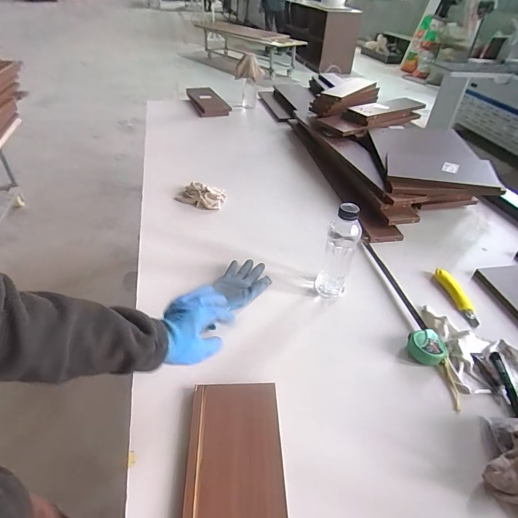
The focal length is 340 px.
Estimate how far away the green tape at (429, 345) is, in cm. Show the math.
Edge pixels: (405, 348), (446, 348)
Actual span parallel to the image plane ≈ 8.1 cm
Apparent span = 446 − 405 = 41 px
Distance = focal length × actual span ÷ apparent span = 340 × 8.1 ÷ 41 = 67.2 cm
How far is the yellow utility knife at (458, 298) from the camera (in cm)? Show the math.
Edge pixels: (436, 268), (478, 325)
Actual span parallel to the image plane ≈ 16.6 cm
Apparent span = √((478 − 436)² + (325 − 268)²) = 71 px
Distance = focal length × actual span ÷ apparent span = 340 × 16.6 ÷ 71 = 79.5 cm
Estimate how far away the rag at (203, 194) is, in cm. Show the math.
Edge pixels: (181, 189), (224, 203)
Actual span parallel to the image plane ≈ 14.1 cm
Apparent span = √((224 − 181)² + (203 − 189)²) = 45 px
Distance = focal length × actual span ÷ apparent span = 340 × 14.1 ÷ 45 = 106.5 cm
